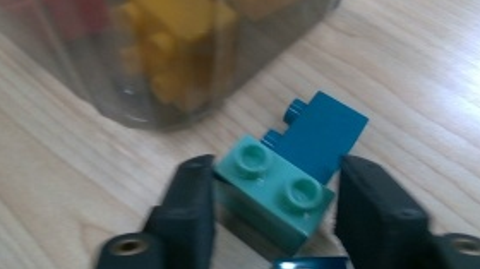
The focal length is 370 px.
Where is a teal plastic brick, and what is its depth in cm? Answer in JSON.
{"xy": [270, 194], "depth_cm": 8.7}
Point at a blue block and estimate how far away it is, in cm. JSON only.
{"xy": [326, 124], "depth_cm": 10.5}
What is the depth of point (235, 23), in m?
0.103
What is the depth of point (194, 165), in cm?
8.7
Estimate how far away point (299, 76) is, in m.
0.146
